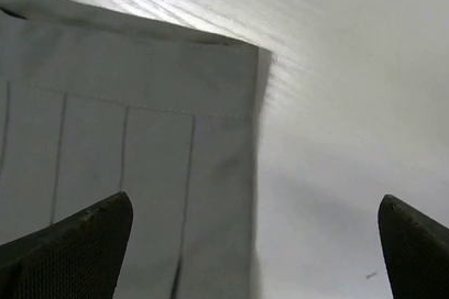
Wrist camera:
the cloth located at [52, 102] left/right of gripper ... left
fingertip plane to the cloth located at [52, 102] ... 0.111 meters
